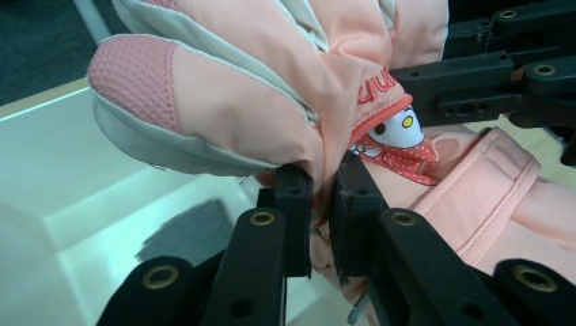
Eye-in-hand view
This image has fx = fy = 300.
Prompt: Camera distance of the surface at (56, 140) (cm)? Use a full sentence.
Response: The camera sees the surface at (56, 140) at a depth of 25.6 centimeters.

Prompt: The surface at (25, 113) farther than the surface at (273, 53) by (cm)? Use a full sentence.
Response: Compared with the surface at (273, 53), the surface at (25, 113) is farther from the lens by 14.3 centimeters.

Prompt: Say how far the surface at (326, 83) is from the surface at (109, 268). (in cm) Use a full sentence.
Response: The vector from the surface at (326, 83) to the surface at (109, 268) has a length of 32.1 centimeters.

Prompt: What's the straight distance from the surface at (98, 173) over to the surface at (56, 140) (cm)? Use a full sentence.
Response: The estimated distance from the surface at (56, 140) to the surface at (98, 173) is 6.9 centimeters.

Prompt: What is the depth value of the surface at (109, 268) (cm)? Use a full sentence.
Response: Seen from the camera, the surface at (109, 268) lies at a depth of 30.4 centimeters.

Prompt: please estimate depth for the surface at (63, 18)
(in cm) Use a full sentence.
Response: Measured from the camera, the surface at (63, 18) is 129.0 centimeters away.

